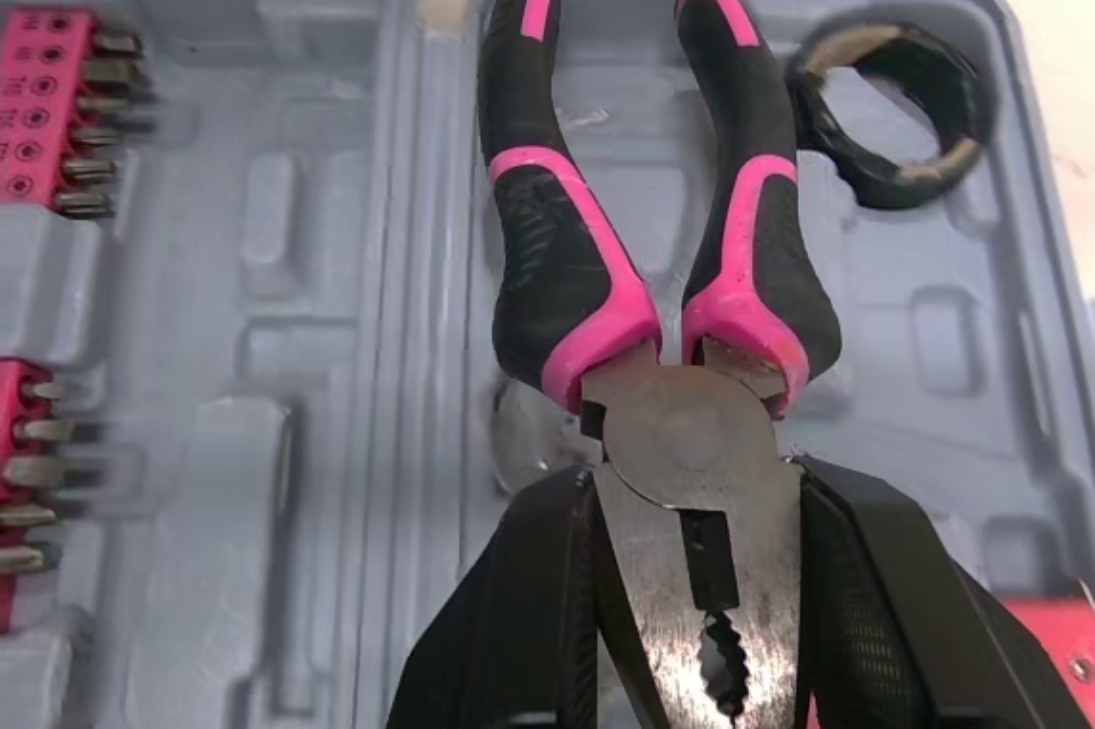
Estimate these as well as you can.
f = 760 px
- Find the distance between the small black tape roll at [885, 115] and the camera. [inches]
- 6.6 in
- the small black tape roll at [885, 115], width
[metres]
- 0.045 m
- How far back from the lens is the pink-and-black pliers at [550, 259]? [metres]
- 0.105 m
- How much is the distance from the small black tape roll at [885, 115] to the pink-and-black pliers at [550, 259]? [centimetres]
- 10.4 cm
